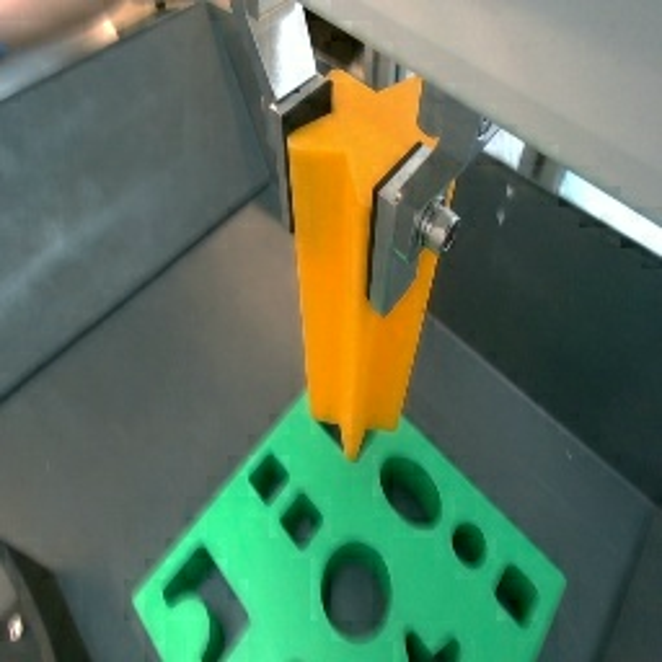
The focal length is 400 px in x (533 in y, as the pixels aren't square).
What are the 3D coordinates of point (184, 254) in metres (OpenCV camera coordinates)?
(-0.186, -0.077, 0.540)

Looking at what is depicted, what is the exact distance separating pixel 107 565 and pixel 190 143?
397 millimetres

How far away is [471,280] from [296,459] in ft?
0.738

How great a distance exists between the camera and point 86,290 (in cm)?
48.2

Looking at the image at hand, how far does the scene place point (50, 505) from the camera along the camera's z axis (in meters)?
0.387

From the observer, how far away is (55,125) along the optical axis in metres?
0.476

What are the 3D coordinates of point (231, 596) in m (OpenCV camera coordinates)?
(-0.079, 0.170, 0.343)

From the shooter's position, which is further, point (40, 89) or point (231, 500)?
point (40, 89)

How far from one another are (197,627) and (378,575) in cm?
14.4

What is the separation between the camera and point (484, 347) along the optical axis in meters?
0.441

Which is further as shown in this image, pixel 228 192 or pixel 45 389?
pixel 228 192

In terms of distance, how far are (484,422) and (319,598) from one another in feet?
0.722

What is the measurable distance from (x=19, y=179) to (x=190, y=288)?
0.679 feet

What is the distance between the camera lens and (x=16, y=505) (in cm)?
38.8

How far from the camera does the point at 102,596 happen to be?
349mm

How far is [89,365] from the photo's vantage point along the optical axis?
46.2 centimetres

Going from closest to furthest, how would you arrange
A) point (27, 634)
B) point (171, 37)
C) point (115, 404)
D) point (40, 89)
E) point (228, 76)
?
point (27, 634) → point (115, 404) → point (40, 89) → point (171, 37) → point (228, 76)

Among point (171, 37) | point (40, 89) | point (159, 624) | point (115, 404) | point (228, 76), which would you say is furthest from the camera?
point (228, 76)

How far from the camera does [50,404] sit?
43.9cm

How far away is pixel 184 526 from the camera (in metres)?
0.375

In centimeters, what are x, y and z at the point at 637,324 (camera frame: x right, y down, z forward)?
(24.9, -0.4, 31.7)

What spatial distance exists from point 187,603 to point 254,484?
8.7 cm

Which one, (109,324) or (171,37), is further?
(171,37)
